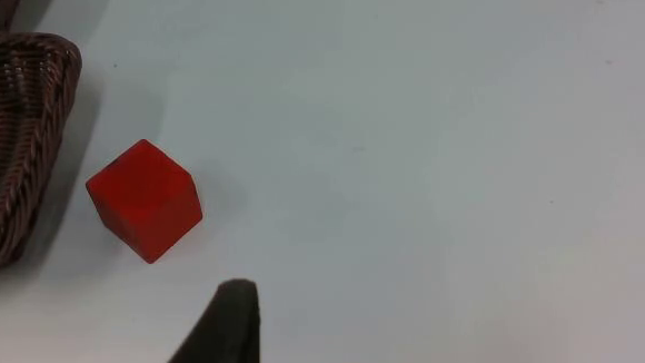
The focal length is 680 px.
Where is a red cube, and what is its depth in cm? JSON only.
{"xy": [145, 196], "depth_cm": 41.3}
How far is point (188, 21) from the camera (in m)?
0.593
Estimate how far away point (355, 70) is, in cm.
54.4
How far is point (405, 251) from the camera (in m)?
0.437
